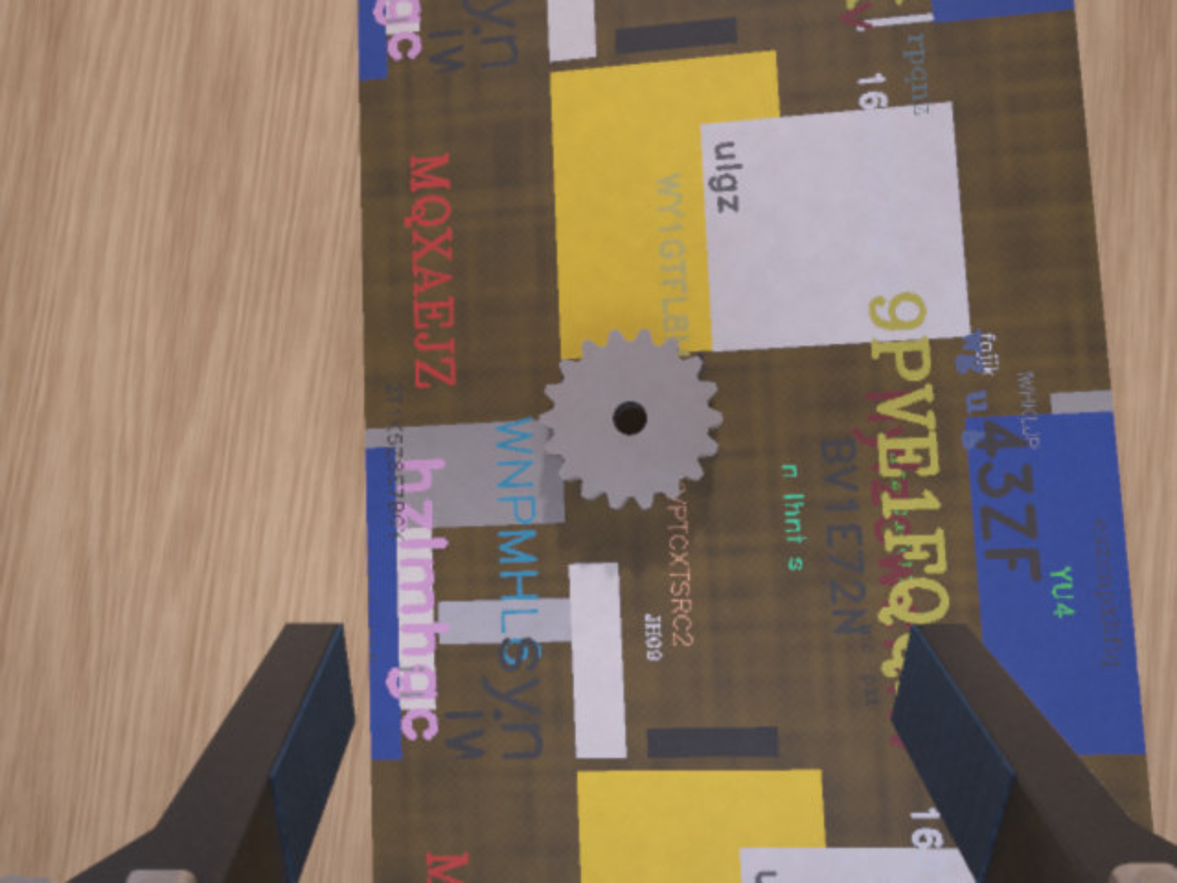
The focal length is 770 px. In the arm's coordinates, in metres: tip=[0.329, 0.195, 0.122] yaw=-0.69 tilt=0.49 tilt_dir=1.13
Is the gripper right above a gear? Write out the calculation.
Gear: pixel (626, 389)
Spot straight below the gripper: (644, 605)
Error right in the image ≈ -0.004 m
Error up in the image ≈ 0.059 m
Image right, in the arm's axes = (cos(yaw), sin(yaw)) = (cos(-0.69), sin(-0.69)) = (0.771, -0.637)
Image up, in the arm's axes = (-sin(yaw), cos(yaw)) = (0.637, 0.771)
Move = error right × image right + error up × image up = -0.004 × (0.771, -0.637) + 0.059 × (0.637, 0.771) = (0.034, 0.048) m
Goal = tip + move = (0.329, 0.195) + (0.034, 0.048) = (0.363, 0.243) m
Distance to move = √(0.034² + 0.048²) = 0.059 m
Lined up (within 0.02 m)? 0.059 ≥ 0.02, so no
